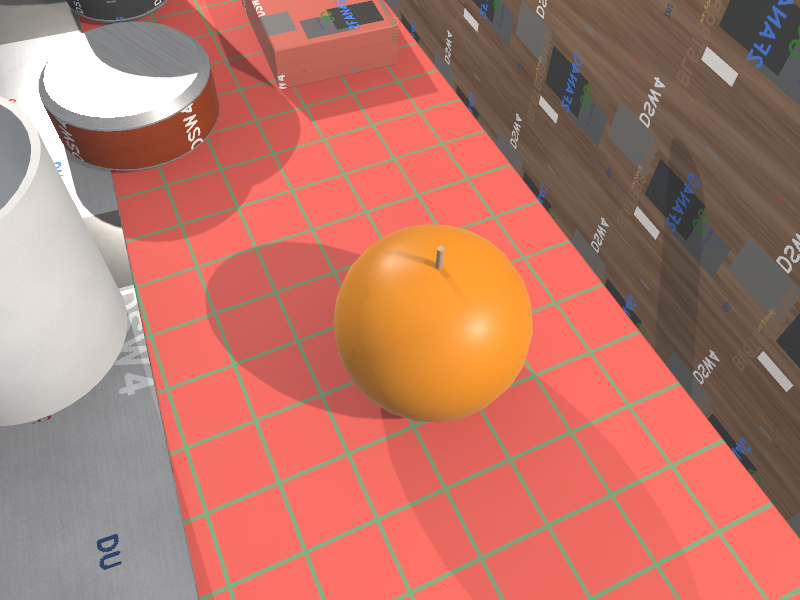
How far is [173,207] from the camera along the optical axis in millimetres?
356

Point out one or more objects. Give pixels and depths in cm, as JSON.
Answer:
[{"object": "can", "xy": [130, 95], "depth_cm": 34.7}]

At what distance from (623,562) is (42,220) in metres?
0.237

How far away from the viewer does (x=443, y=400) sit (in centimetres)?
25.0

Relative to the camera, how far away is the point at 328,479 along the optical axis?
0.277 metres

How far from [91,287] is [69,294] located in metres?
0.015

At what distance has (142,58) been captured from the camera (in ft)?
1.194

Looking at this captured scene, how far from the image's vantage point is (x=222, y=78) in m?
0.415

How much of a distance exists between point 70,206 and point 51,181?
1.9cm

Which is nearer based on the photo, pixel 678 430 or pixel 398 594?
pixel 398 594

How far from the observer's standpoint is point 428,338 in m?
0.241

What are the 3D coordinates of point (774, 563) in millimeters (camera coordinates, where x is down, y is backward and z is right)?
(98, -263, 139)

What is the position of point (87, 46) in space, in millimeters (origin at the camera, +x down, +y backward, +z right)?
(-132, -368, -162)

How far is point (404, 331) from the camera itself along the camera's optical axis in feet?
0.794

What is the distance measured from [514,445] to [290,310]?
4.55 inches

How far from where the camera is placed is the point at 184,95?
1.148ft

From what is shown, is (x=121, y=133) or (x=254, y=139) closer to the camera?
(x=121, y=133)

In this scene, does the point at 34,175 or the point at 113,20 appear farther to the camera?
the point at 113,20
